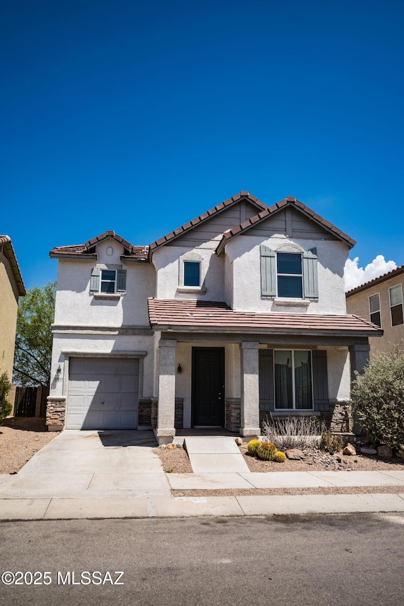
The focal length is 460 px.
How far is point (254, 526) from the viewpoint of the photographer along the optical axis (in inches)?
265

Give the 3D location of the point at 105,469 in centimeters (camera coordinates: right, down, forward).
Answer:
(-213, 369, 1019)

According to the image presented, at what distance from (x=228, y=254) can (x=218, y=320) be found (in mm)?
2536

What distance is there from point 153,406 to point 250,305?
477 centimetres

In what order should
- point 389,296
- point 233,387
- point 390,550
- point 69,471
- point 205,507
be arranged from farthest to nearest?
point 389,296, point 233,387, point 69,471, point 205,507, point 390,550

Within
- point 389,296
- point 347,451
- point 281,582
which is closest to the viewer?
point 281,582

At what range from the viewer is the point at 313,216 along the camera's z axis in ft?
50.6

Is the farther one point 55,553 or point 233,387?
point 233,387

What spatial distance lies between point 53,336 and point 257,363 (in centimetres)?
768

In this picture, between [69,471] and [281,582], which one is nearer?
[281,582]

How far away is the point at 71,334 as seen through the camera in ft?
55.2

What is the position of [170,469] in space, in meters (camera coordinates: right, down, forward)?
(-0.69, 3.69, 10.20)

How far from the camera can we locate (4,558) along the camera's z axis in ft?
17.2

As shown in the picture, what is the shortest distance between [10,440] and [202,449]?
638cm

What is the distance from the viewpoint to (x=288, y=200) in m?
15.4

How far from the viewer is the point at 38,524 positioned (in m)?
6.66

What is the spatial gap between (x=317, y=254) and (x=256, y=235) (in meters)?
2.19

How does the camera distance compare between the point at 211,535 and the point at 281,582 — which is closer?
the point at 281,582

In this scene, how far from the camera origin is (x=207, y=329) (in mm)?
13406

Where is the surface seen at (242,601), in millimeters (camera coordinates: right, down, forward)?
(380, 2787, 4309)

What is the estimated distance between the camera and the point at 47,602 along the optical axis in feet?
14.0

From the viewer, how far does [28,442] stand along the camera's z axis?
45.8 ft

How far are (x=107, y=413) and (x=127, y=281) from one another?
4.89 metres
